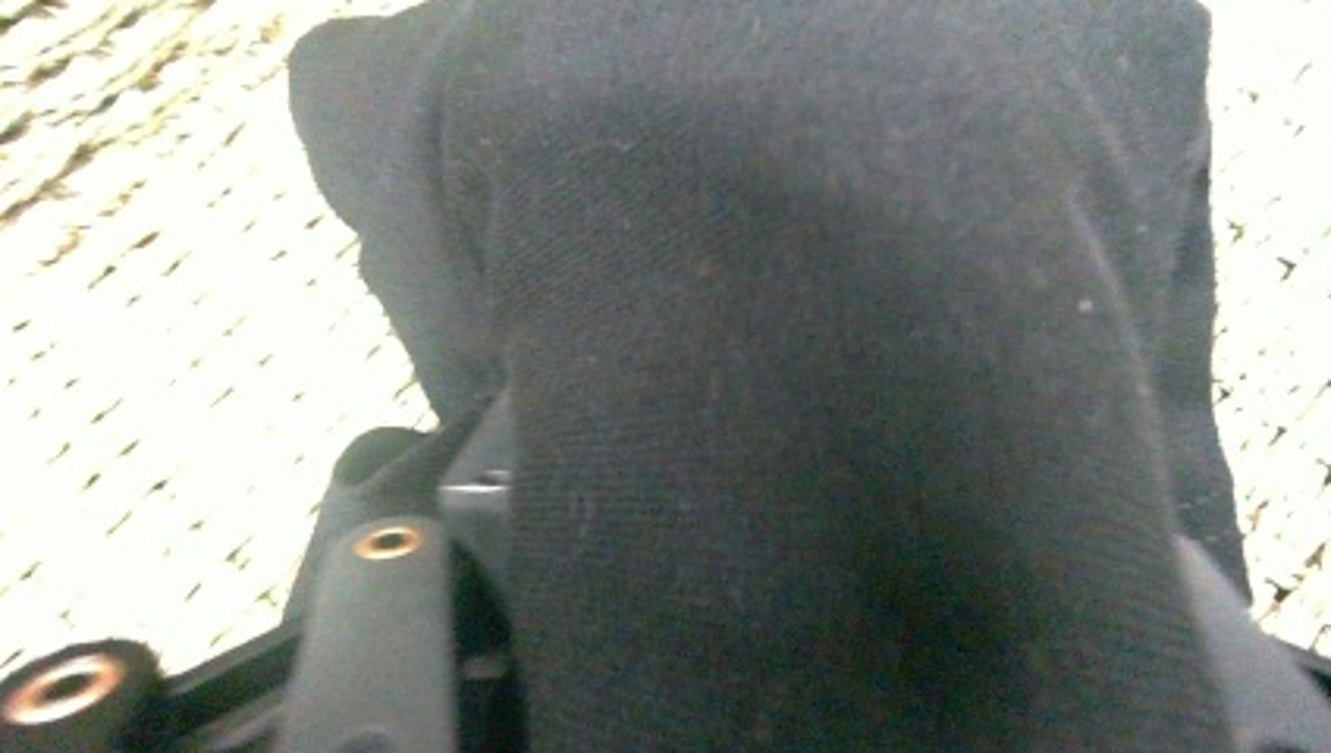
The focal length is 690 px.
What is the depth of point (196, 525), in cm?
12.0
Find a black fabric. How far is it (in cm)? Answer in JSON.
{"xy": [902, 334], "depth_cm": 5.6}
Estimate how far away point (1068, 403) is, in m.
0.054
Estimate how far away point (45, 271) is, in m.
0.130
